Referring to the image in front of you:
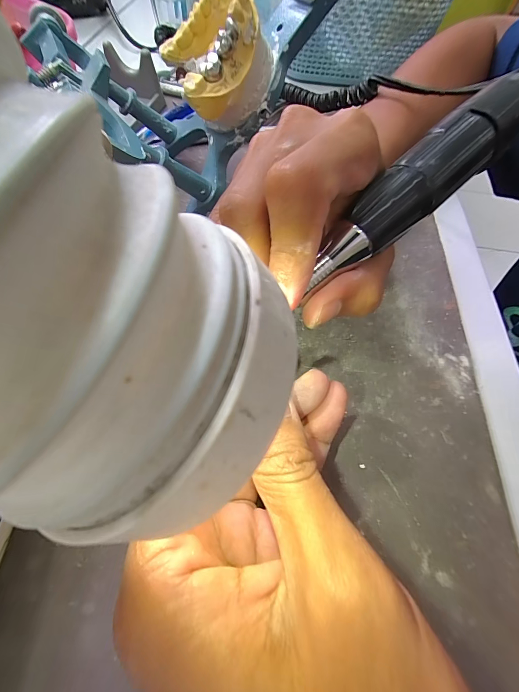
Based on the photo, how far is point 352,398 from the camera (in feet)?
0.523

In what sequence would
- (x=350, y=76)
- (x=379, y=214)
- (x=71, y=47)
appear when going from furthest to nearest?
(x=350, y=76) → (x=71, y=47) → (x=379, y=214)

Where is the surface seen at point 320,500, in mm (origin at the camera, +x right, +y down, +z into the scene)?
(16, 40, 84)

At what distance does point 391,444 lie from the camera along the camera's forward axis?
15.1cm

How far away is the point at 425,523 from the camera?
14.0cm

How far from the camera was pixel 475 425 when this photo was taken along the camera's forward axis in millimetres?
159

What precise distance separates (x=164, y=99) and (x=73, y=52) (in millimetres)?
116

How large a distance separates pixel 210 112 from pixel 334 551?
7.50 inches

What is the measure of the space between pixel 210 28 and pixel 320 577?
0.246 metres

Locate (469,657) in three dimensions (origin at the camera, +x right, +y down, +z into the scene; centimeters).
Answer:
(7.5, 11.0, 12.3)

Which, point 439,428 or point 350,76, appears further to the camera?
point 350,76

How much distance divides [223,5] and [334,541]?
0.238 m

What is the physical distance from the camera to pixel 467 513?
14.3cm

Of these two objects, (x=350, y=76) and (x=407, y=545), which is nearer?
(x=407, y=545)

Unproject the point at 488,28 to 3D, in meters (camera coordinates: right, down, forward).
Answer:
(0.181, -0.252, 0.214)

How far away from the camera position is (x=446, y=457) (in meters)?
0.152

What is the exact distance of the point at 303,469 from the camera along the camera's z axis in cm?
8.9

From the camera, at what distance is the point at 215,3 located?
0.137m

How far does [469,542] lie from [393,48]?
0.404m

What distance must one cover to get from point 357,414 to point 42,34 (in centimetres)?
26.7

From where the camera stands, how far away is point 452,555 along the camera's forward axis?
13.6 cm

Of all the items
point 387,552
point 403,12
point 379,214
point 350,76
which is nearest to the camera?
point 379,214

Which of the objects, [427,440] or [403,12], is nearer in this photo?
[427,440]
